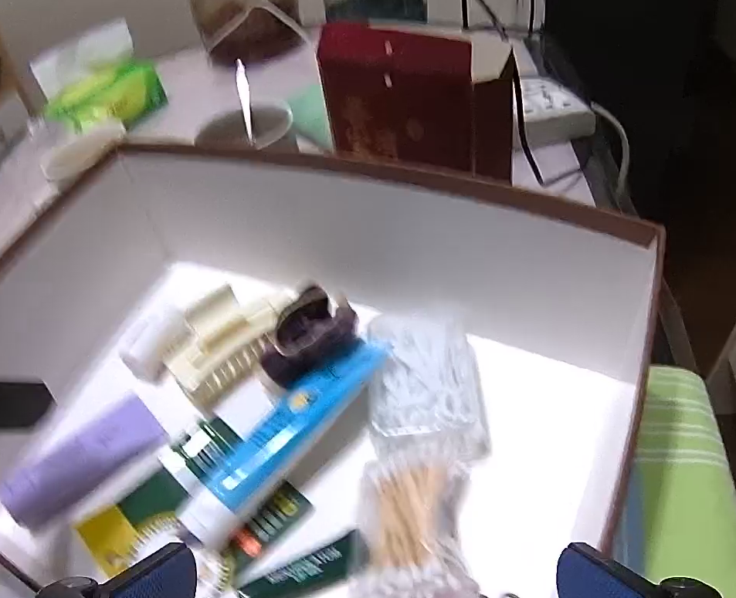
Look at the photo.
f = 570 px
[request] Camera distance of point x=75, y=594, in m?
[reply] About 0.08 m.
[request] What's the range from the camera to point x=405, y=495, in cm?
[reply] About 26 cm.
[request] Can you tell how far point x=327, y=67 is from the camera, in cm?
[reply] About 34 cm.
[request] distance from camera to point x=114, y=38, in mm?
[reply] About 621 mm.
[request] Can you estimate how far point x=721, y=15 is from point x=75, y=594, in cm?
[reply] About 322 cm.
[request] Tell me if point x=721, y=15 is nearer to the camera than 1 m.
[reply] No.
